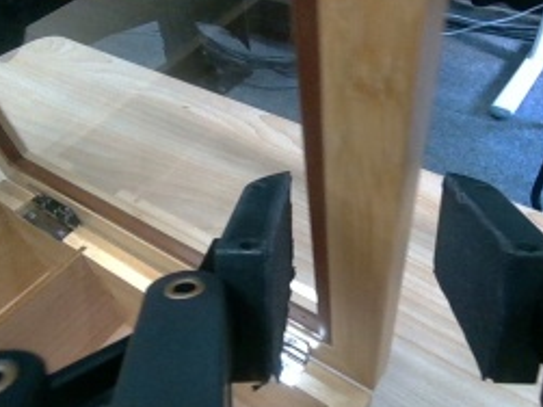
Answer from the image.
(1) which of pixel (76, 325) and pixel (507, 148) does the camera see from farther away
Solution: pixel (507, 148)
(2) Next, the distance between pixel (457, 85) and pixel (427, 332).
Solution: 139.5cm
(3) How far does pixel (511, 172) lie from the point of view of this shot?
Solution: 118.0cm
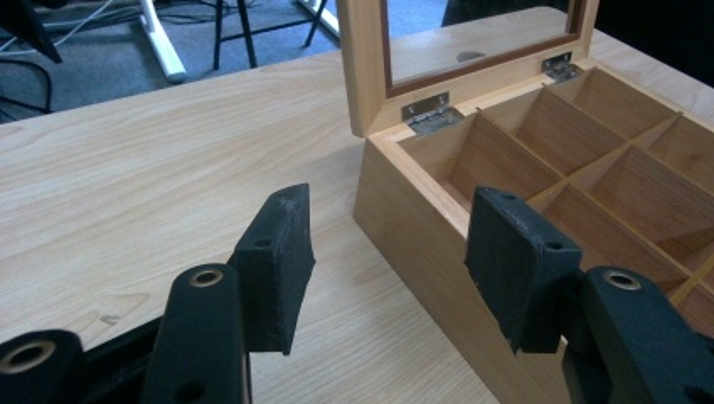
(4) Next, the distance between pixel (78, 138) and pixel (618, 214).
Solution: 39.6cm
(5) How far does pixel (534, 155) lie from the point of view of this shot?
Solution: 20.7cm
